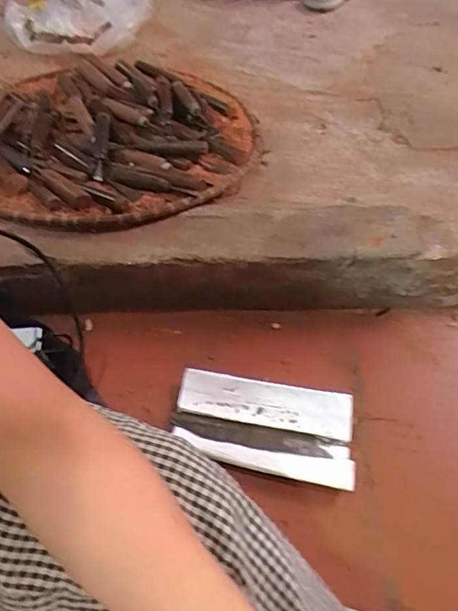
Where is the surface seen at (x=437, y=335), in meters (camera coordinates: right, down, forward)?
(0.294, 0.042, 0.724)

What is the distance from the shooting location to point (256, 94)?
0.994 m

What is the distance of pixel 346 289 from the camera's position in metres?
0.708

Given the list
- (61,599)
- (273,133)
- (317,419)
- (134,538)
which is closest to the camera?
(134,538)

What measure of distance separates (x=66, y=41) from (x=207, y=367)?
0.732 metres

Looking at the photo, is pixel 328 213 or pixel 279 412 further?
pixel 328 213

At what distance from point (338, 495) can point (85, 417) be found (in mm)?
350

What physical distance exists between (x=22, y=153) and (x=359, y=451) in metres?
0.644

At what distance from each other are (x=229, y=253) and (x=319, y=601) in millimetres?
395

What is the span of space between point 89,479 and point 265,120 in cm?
76.1

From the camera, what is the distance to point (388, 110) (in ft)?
3.346

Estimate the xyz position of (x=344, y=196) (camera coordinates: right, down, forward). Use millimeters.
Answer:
(187, -177, 821)

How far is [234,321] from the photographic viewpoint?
2.340 feet

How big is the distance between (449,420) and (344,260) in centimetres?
24.2

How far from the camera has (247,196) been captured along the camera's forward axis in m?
0.743

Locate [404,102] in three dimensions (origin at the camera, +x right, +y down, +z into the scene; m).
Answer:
(0.357, -0.413, 1.030)

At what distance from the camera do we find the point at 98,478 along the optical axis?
1.060 ft

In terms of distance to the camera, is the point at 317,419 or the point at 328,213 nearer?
the point at 317,419

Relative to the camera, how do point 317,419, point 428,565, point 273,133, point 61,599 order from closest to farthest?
1. point 61,599
2. point 428,565
3. point 317,419
4. point 273,133

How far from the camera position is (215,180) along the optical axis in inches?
28.57

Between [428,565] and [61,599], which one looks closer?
[61,599]

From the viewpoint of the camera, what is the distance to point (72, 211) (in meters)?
0.660

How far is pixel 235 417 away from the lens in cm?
62.5
